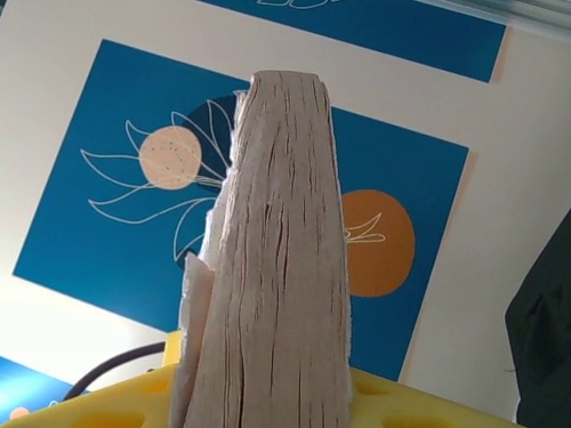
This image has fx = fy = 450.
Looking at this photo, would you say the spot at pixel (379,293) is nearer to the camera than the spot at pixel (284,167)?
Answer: No
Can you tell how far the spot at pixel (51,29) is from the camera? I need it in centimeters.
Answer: 72.4
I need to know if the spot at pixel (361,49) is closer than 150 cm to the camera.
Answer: Yes
